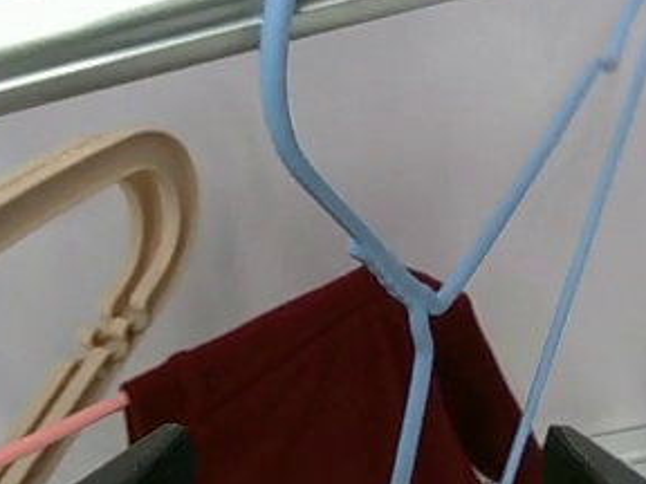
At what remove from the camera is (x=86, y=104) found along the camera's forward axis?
425 millimetres

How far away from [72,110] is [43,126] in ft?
0.056

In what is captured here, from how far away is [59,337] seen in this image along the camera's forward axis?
1.752 ft

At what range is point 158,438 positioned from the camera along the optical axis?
13.5 cm

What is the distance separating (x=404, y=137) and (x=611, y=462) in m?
0.340

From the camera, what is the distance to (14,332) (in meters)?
0.529

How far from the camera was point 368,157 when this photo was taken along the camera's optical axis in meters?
0.456

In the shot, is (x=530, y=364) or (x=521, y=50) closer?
(x=521, y=50)

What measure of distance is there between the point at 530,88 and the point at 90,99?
0.209 metres

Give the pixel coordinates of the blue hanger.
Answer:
(402,287)

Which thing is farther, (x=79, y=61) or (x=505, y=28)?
(x=505, y=28)

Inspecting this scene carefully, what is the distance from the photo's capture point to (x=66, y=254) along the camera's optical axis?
487 mm

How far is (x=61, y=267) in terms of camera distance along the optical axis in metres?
0.494

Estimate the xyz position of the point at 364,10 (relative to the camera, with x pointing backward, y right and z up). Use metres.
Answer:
(-0.125, 0.006, 0.032)

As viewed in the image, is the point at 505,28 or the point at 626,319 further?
the point at 626,319

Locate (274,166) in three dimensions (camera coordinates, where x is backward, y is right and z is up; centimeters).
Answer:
(-45.4, -2.4, 3.7)

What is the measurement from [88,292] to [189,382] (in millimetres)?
258

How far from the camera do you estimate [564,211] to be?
0.487 metres
